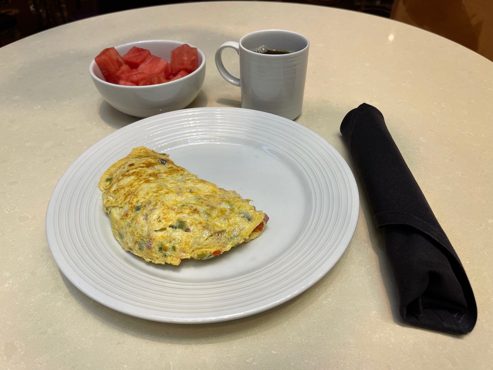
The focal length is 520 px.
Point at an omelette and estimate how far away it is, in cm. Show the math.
Position in the image: (173, 210)
Opposite edges: (98, 186), (256, 236)
Span in the image = sqrt((256 - 98)**2 + (236 - 186)**2) = 166 px
Physical span ~ 14.5 cm
Depth = focal length * physical span / span in the image = 520 * 14.5 / 166 = 45.4 cm
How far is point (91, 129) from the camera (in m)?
0.609
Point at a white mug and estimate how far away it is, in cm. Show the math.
Position in the image: (269, 71)
Opposite edges: (248, 33), (295, 117)
Span in the image = sqrt((295 - 248)**2 + (117 - 33)**2) = 96 px
Physical span ~ 10.8 cm
Depth = focal length * physical span / span in the image = 520 * 10.8 / 96 = 58.5 cm
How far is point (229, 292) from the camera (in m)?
0.398
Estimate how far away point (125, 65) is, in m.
0.604
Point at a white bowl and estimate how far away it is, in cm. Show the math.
Position in the image: (151, 92)
Opposite edges: (99, 91), (204, 77)
Span in the image = sqrt((204 - 99)**2 + (91 - 77)**2) = 106 px
Physical span ~ 12.1 cm
Depth = focal length * physical span / span in the image = 520 * 12.1 / 106 = 59.4 cm
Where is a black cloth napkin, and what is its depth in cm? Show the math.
Position in the image: (410, 230)
Opposite edges: (354, 109), (455, 332)
Span in the image = sqrt((455 - 354)**2 + (332 - 109)**2) = 245 px
Physical span ~ 20.1 cm
Depth = focal length * physical span / span in the image = 520 * 20.1 / 245 = 42.7 cm
